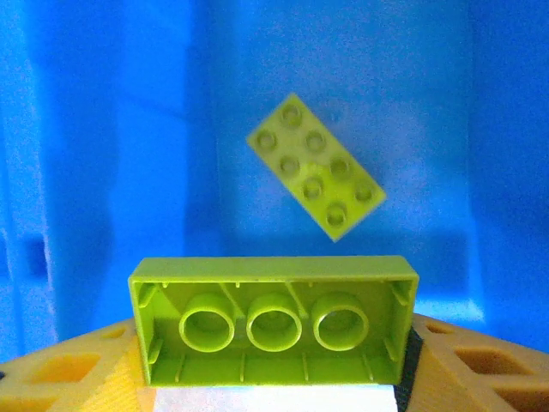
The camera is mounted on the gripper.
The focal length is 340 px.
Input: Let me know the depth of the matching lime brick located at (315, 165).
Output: Approximately 6.1 inches
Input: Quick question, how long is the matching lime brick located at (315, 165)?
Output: Approximately 2.5 inches
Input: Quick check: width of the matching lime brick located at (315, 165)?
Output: Approximately 1.2 inches
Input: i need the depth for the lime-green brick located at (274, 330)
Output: Approximately 3.3 inches
